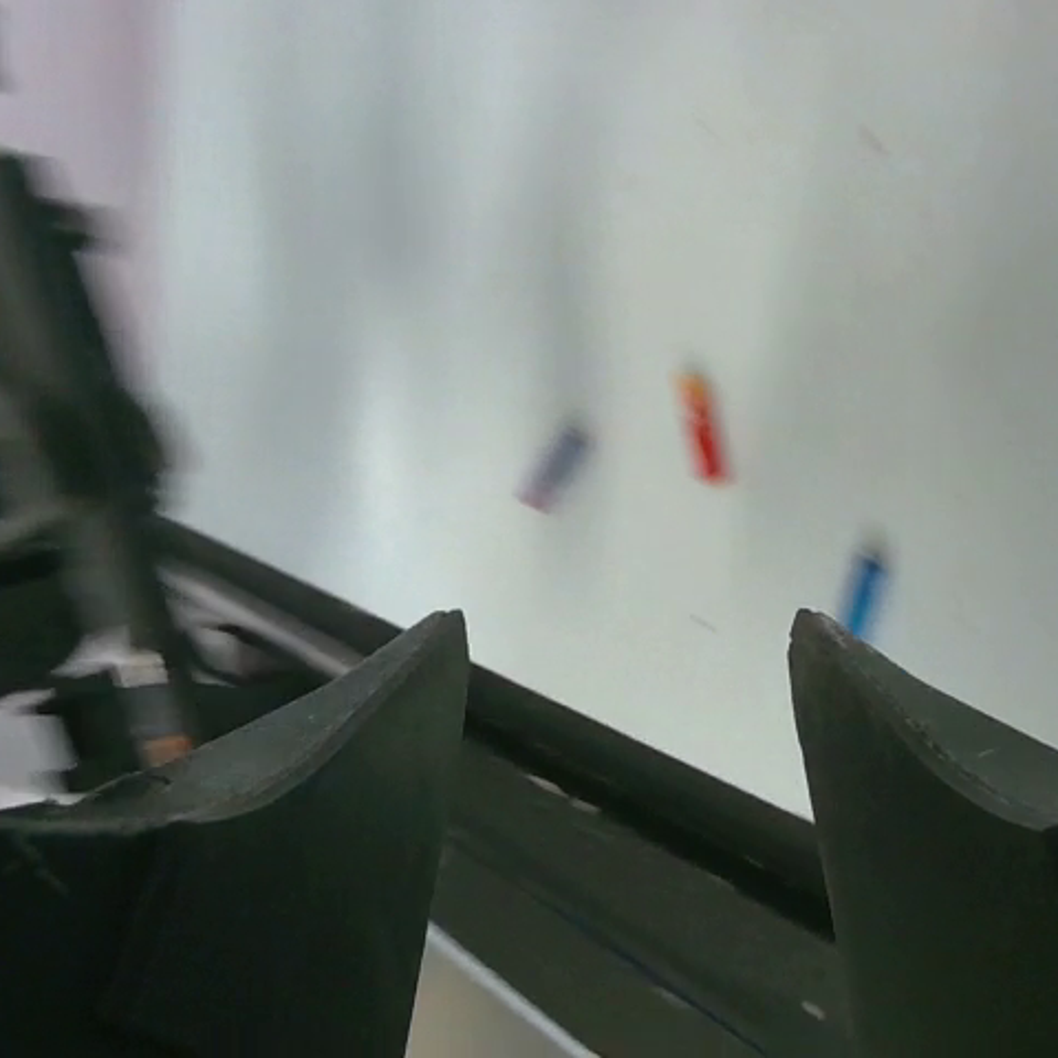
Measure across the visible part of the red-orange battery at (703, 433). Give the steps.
True size ≈ 4.7 cm
Opposite edges: (692, 368), (712, 483)
Size in the image = √((712 − 692)² + (483 − 368)²) = 117 px
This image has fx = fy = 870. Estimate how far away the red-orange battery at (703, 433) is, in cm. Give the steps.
Depth = focal length × true size ÷ size in the image = 870 × 4.7 ÷ 117 = 34.9 cm
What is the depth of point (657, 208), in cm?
35.2
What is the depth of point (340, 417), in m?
0.509
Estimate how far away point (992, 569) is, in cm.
28.3
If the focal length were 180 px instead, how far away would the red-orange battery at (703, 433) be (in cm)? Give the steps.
Depth = focal length × true size ÷ size in the image = 180 × 4.7 ÷ 117 = 7.2 cm
